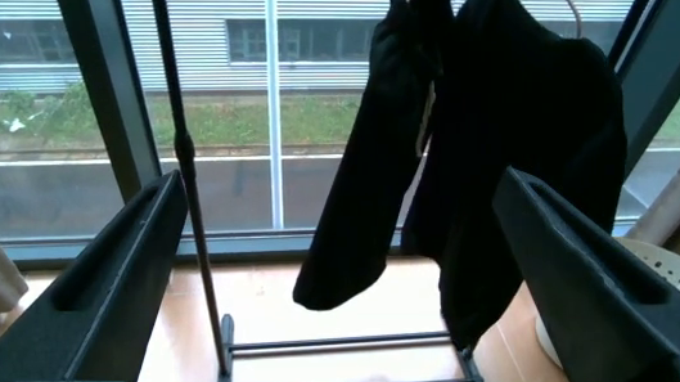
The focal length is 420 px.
Question: Please report the distance between the lens and the spot at (633, 207). [feet]
Answer: 5.5

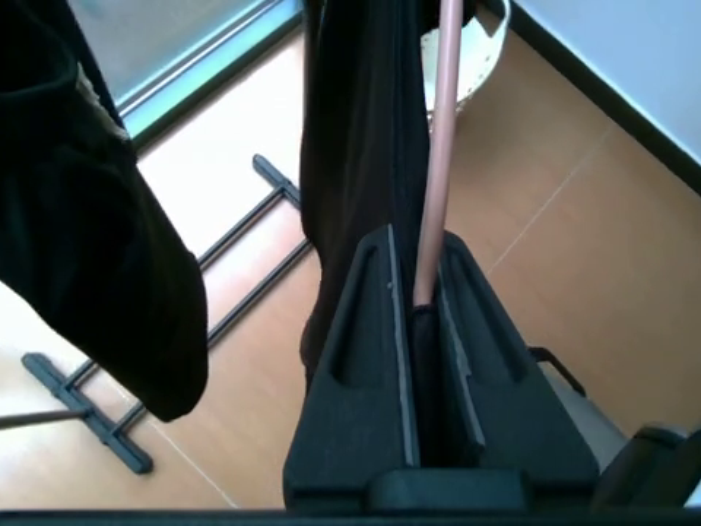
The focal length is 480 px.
Question: Please report the distance between the lens and the spot at (27, 363). [feet]
Answer: 3.8

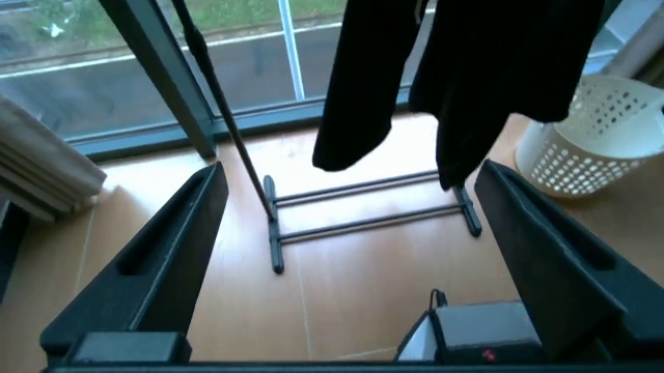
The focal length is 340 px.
Question: Please report the distance between the lens and the spot at (43, 33). [feet]
Answer: 3.9

